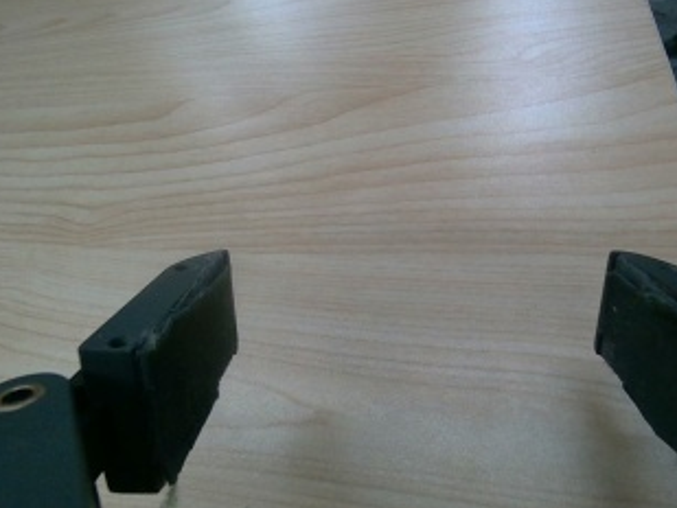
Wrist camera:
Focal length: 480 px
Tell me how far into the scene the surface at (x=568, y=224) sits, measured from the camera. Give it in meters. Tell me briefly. The distance from the camera to the surface at (x=568, y=224) is 0.134 meters.
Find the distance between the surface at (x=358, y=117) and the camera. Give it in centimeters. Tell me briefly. The depth of the surface at (x=358, y=117) is 18.8 centimeters.
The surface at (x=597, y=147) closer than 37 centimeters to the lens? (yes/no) yes
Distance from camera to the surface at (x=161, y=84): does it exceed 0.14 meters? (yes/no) yes
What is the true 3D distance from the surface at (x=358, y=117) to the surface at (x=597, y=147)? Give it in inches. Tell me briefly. The Euclidean distance from the surface at (x=358, y=117) to the surface at (x=597, y=147) measures 3.5 inches.
